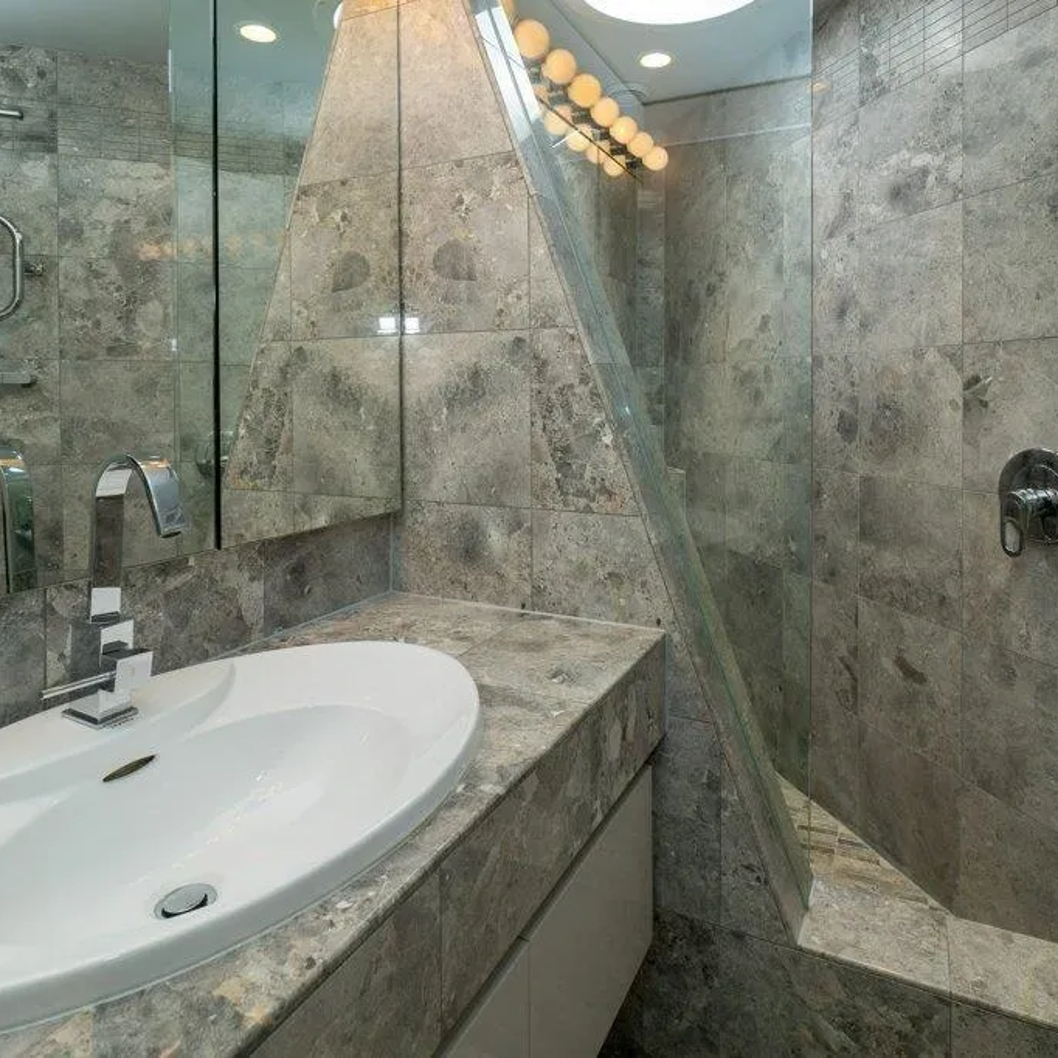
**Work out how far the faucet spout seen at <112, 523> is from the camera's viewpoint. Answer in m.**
Looks like 0.797 m.

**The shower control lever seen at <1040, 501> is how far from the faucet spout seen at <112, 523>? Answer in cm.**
Best guess: 122.9 cm.

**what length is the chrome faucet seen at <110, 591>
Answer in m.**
It's about 0.249 m long.

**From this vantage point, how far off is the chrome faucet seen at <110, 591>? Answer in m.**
About 0.795 m from the camera.

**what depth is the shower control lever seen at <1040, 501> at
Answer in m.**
Somewhere near 1.291 m.

